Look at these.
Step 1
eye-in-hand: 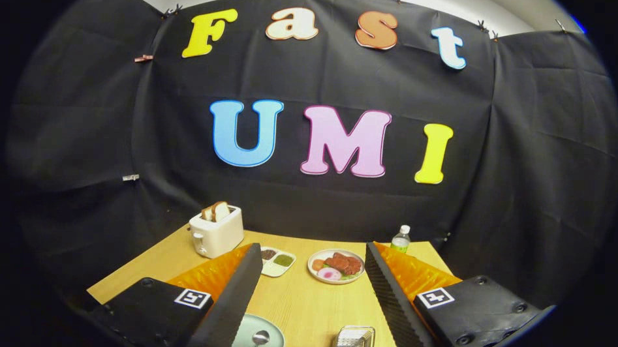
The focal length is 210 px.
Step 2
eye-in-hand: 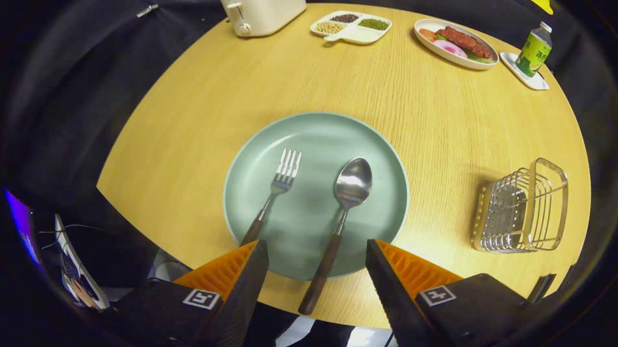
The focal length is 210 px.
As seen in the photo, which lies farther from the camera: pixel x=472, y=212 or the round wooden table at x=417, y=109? the round wooden table at x=417, y=109
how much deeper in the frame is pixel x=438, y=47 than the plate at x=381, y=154 4.5 cm
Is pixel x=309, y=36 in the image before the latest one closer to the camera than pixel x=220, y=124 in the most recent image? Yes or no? no
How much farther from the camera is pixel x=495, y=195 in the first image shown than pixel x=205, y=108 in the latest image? 40.0 cm
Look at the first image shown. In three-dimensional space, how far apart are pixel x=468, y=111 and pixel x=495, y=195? 48.6 cm
